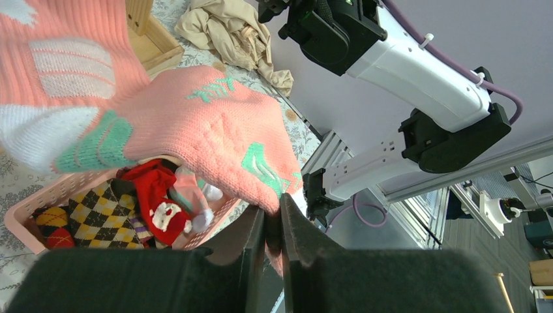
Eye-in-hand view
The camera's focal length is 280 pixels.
Query: From the spot at [454, 49], how far is the spot at [319, 47] in cm? Answer in JSON.
Result: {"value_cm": 52.1}
Query: Which one is less deep in the scene, the spot at [454, 49] or the spot at [432, 95]? Answer in JSON.
Result: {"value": "spot at [432, 95]"}
Query: Is the spot at [417, 218] nearer to the camera than the spot at [319, 47], or the other way round? Answer in JSON.
Result: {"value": "spot at [319, 47]"}
Query: Determine the distance from the spot at [528, 221] to the spot at [417, 218]. Give it in cm. Answer in JSON.
Result: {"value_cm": 431.3}
Query: Give me the range from the camera to the spot at [528, 221]. Give it in cm. Answer in JSON.
Result: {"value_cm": 395.0}
Query: Does the spot at [487, 135] appear deeper in the image than the spot at [274, 36]? Answer in JSON.
Result: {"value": false}
